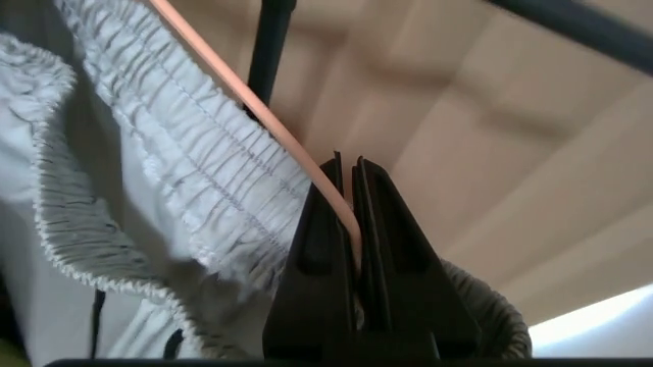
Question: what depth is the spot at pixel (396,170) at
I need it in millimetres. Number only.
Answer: 609

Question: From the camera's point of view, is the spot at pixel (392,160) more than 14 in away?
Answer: yes

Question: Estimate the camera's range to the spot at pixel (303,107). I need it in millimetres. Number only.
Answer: 501

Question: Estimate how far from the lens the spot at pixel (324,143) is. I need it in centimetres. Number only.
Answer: 55.6

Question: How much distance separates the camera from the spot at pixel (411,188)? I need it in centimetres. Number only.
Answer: 64.2

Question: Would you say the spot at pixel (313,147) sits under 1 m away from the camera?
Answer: yes

